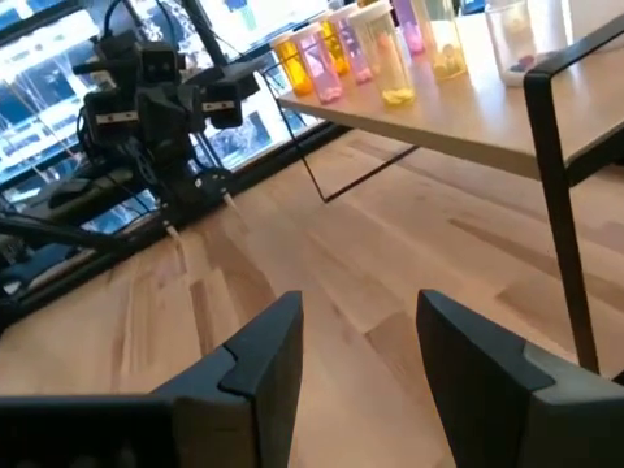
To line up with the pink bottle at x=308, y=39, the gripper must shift left.
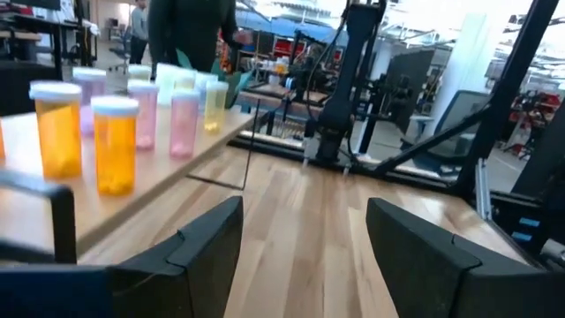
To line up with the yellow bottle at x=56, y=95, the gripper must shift left.
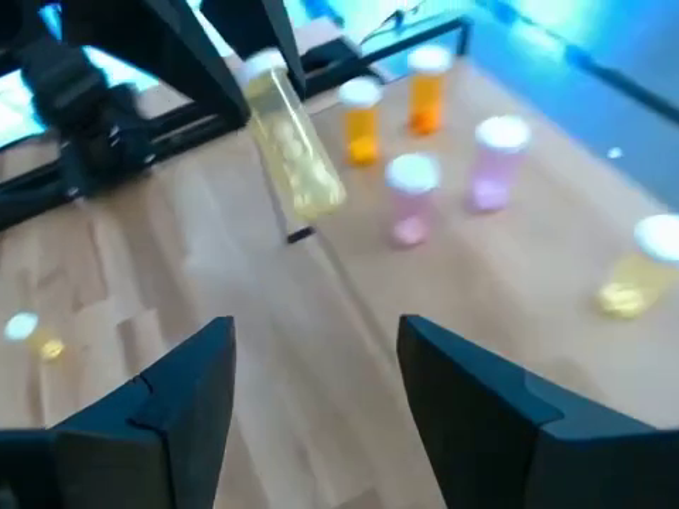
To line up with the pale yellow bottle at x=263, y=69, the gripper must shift left.
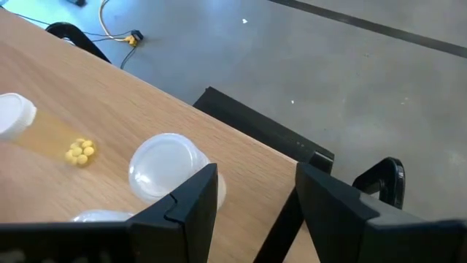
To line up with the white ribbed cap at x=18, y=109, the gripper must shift left.
